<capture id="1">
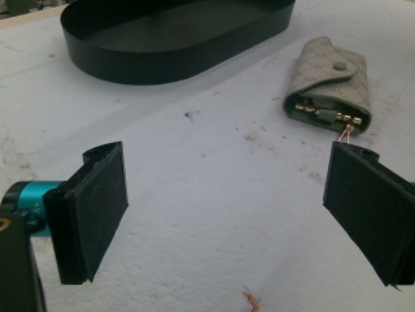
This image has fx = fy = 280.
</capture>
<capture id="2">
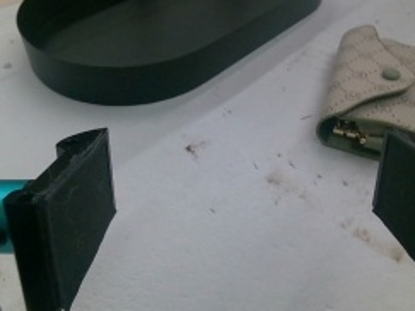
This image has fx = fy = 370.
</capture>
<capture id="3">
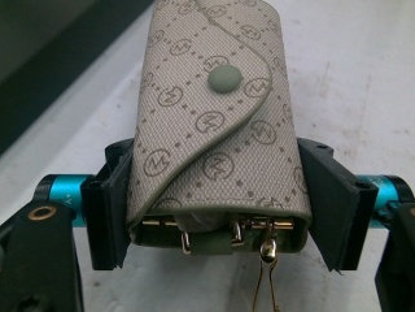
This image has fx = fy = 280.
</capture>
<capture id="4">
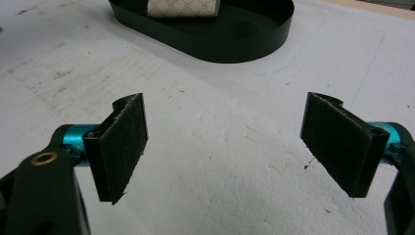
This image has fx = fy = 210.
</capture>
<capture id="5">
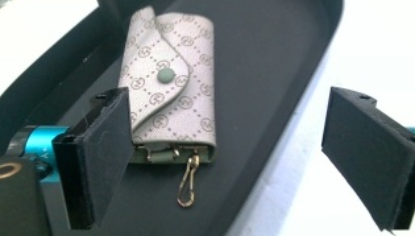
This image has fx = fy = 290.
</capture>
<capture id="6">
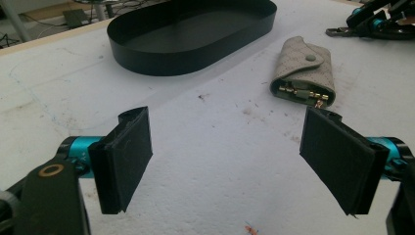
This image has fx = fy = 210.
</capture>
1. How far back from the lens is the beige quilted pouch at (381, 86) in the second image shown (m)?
0.214
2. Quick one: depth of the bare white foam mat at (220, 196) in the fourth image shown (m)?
0.146
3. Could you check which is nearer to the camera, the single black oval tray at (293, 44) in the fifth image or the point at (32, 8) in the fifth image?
single black oval tray at (293, 44) in the fifth image
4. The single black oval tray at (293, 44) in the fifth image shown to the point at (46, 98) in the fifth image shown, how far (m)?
0.185
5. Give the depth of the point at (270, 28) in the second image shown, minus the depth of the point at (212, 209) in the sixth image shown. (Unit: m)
0.149
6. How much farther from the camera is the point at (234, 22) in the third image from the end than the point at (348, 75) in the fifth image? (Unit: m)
0.084
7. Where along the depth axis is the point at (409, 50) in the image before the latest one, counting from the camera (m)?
0.223
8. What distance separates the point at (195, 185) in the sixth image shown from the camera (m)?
0.153
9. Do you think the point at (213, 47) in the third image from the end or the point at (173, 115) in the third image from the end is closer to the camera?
point at (173, 115) in the third image from the end
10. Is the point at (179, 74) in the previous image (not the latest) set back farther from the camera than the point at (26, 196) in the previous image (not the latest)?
Yep
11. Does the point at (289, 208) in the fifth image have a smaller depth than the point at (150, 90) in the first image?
Yep
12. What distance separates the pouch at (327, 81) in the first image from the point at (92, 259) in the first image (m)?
0.210
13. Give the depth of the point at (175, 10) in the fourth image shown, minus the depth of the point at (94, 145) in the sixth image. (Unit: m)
0.232
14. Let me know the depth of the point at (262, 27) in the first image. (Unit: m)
0.303
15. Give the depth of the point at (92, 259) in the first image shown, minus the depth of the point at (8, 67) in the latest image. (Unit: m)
-0.184
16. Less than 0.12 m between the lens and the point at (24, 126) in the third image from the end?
Nope
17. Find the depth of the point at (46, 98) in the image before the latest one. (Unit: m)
0.191
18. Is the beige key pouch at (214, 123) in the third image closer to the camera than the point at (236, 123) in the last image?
Yep
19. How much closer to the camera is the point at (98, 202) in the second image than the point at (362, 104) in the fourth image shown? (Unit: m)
0.095
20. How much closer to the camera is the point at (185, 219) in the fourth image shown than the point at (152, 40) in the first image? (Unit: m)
0.161
